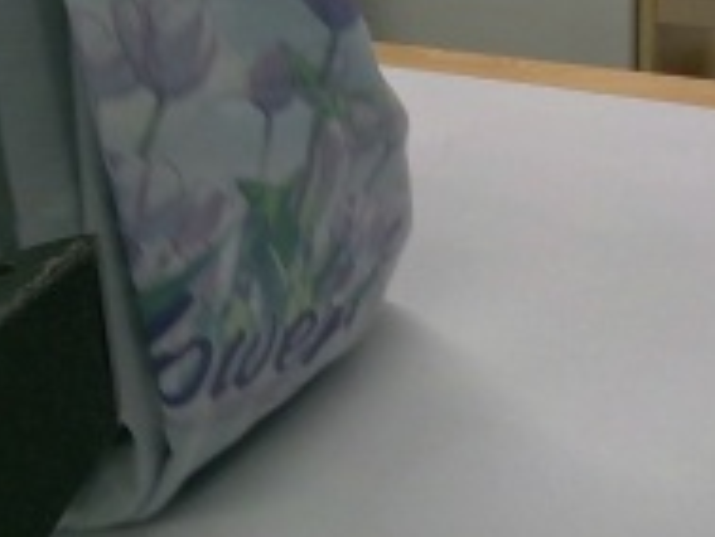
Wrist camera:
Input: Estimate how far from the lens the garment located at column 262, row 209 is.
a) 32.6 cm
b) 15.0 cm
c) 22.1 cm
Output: c
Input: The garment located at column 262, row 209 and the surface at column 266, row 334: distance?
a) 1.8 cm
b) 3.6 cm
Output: b
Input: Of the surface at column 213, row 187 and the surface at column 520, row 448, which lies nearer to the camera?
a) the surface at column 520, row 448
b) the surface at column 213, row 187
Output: b
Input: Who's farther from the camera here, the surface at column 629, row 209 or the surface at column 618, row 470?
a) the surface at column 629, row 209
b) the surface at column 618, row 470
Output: a
